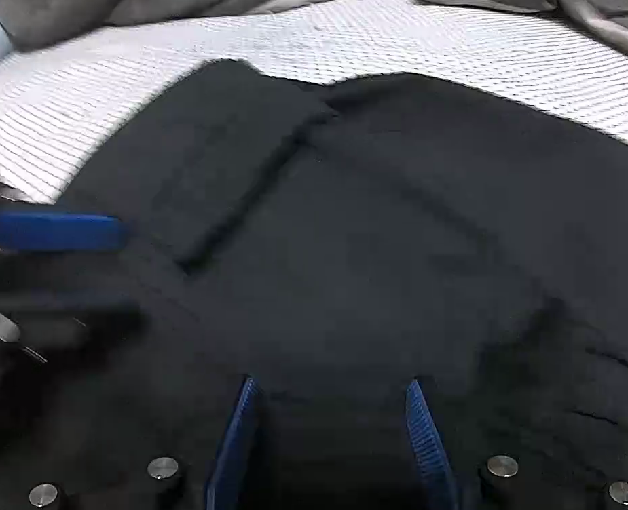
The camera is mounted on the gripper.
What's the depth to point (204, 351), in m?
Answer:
0.138 meters
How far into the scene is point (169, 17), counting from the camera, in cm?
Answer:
44.2 centimeters
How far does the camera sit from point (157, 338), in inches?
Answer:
5.6 inches
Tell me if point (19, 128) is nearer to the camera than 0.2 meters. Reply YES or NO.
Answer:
NO
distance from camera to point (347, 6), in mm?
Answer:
409 millimeters
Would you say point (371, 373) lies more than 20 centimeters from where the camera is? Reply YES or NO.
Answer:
NO
